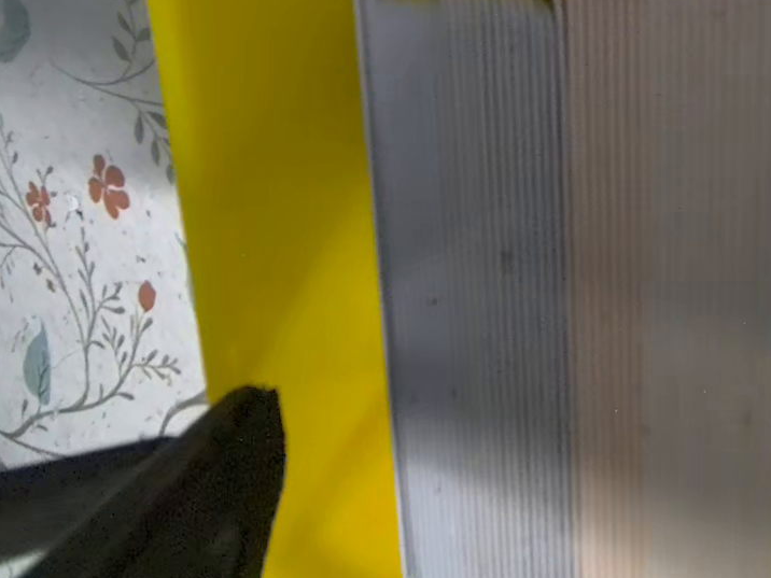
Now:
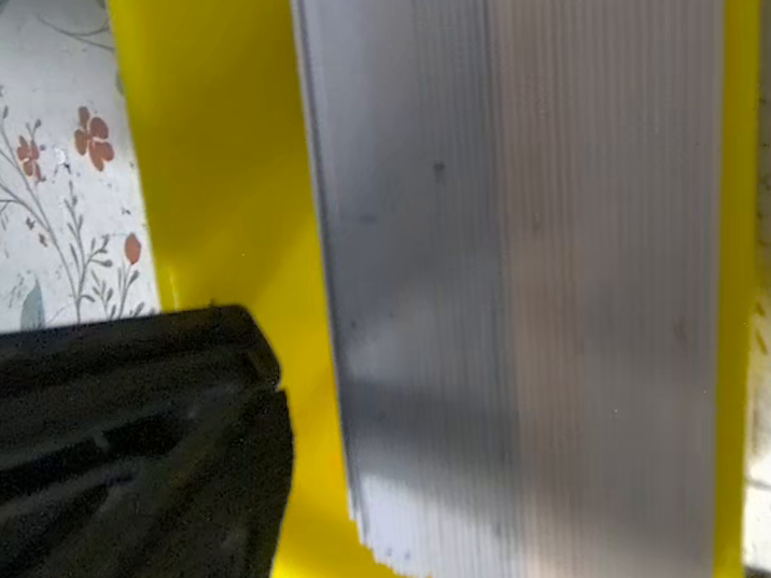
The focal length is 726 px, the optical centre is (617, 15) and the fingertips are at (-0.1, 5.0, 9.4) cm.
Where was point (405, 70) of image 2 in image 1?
[476, 164]
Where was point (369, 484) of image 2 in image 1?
[424, 555]
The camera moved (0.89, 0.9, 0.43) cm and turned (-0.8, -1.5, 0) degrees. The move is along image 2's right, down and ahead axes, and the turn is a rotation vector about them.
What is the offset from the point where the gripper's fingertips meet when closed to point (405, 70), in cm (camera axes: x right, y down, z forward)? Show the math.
In image 1: (476, 164)
Lens distortion: small
Corrected for the turn = (476, 164) rotated by (0.8, 1.5, 0) degrees = (496, 153)
Parallax in x = 496 − 405 = 91 px
Pixels from centre = 496 − 617 = -121 px
Depth = (focal length × move right − pixels from centre × move ahead) ÷ parallax = (726 × 0.89 − (-121) × 0.43) ÷ 91 = (646.14 − (-52.03)) ÷ 91 = 698.17 ÷ 91 = 7.7 cm
Right of the camera = (x − centre x) × depth ÷ focal length = (405 − 617) × 7.7 ÷ 726 = -2.2 cm
Down from the camera = (y − centre y) × depth ÷ focal length = (70 − 15) × 7.7 ÷ 726 = 0.6 cm
From the fingertips = (right, down, depth) − fingertips = (-2.2, 0.6, 7.7) − (-0.1, 5.0, 9.4) = (-2.1, -4.4, -1.7) cm
If I closed now, would that point be between the fingertips? no
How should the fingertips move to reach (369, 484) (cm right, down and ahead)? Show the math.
In image 1: (424, 555)
Lens distortion: small
Corrected for the turn = (424, 555) rotated by (0.8, 1.5, 0) degrees = (446, 536)
Parallax in x = 446 − 369 = 77 px
Pixels from centre = 446 − 617 = -171 px
Depth = (focal length × move right − pixels from centre × move ahead) ÷ parallax = (726 × 0.89 − (-171) × 0.43) ÷ 77 = (646.14 − (-73.53)) ÷ 77 = 719.67 ÷ 77 = 9.3 cm
Right of the camera ≈ -3.2 cm
Down from the camera ≈ 5.7 cm
From the fingertips = (right, down, depth) − fingertips = (-3.2, 5.7, 9.3) − (-0.1, 5.0, 9.4) = (-3.1, 0.7, -0.1) cm
If I closed now, would that point be between the fingertips? maybe
